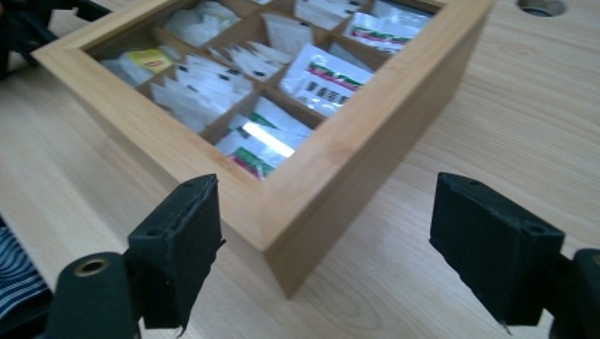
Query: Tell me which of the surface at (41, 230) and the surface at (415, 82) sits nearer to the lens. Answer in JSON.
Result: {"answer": "surface at (415, 82)"}
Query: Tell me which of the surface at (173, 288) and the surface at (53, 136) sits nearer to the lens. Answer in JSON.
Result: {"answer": "surface at (173, 288)"}
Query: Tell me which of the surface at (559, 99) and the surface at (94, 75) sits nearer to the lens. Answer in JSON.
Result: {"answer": "surface at (94, 75)"}
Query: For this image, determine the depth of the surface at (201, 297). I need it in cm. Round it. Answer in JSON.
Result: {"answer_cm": 19}
